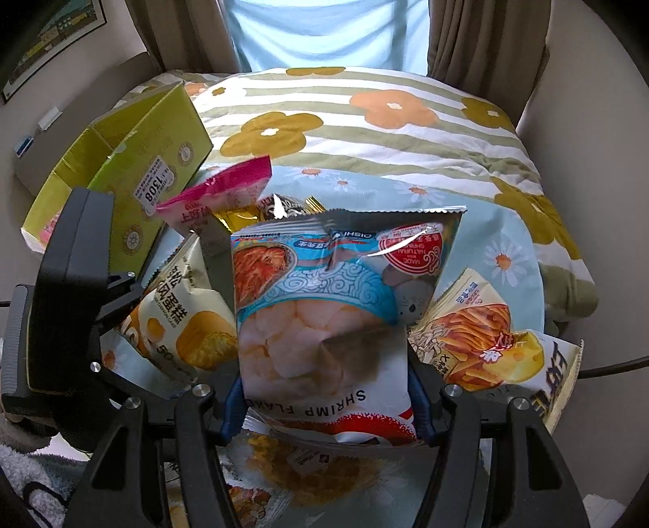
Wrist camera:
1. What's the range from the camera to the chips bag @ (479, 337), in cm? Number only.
12.2
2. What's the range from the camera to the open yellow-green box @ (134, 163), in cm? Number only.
17.3
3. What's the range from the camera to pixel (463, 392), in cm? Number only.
7.0
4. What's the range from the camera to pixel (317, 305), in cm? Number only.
7.9
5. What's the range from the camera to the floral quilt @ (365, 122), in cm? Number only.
61.5
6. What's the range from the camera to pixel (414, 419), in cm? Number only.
7.4
